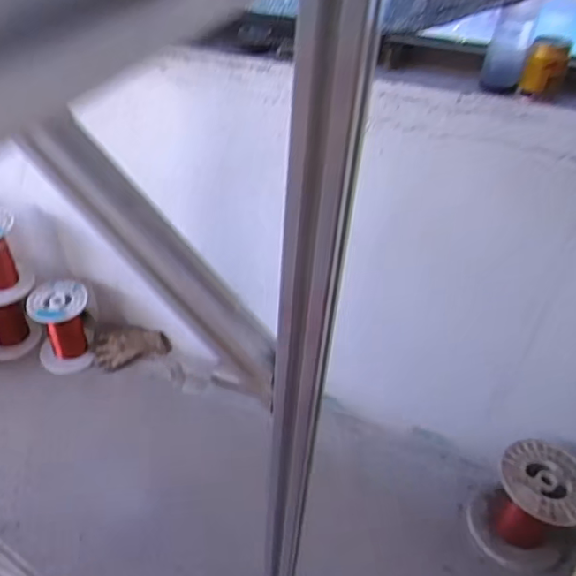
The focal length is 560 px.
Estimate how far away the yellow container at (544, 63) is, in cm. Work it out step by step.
Edges: (554, 37), (536, 97)
Physical size ≈ 10.6 cm
Size in pixels = √((554 − 536)² + (97 − 37)²) = 63 px
Distance from the camera = focal length × physical size ÷ size in pixels = 560 × 10.6 ÷ 63 = 94.2 cm
